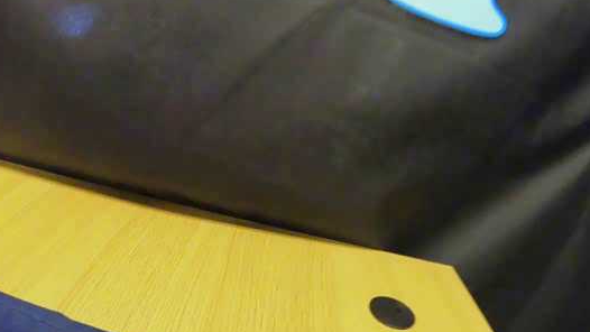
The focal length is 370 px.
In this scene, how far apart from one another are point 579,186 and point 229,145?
0.574 m

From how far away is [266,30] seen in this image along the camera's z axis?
353mm

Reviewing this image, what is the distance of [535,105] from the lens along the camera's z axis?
1.388 feet

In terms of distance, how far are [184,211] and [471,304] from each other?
1.310 feet

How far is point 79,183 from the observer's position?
43.7cm

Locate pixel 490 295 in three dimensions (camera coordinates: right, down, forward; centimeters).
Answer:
(36.1, 26.5, 55.2)

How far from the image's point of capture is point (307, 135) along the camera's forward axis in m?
0.402

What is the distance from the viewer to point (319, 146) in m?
0.409

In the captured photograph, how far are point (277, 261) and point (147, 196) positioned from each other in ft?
0.679

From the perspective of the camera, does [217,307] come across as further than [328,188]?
No

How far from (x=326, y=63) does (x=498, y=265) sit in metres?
0.477

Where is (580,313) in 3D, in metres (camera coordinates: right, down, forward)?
(0.508, 0.280, 0.439)

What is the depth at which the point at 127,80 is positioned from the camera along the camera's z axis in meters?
0.355

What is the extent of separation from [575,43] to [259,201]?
1.689 ft

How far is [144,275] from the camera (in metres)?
0.307

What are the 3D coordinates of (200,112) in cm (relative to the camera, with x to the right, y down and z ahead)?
(-10.4, -6.8, 38.1)

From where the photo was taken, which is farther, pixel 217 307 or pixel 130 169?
pixel 130 169

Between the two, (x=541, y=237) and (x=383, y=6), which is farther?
(x=541, y=237)

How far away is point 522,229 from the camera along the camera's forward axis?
508 millimetres

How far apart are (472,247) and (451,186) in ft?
0.485

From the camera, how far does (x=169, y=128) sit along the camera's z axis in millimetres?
384
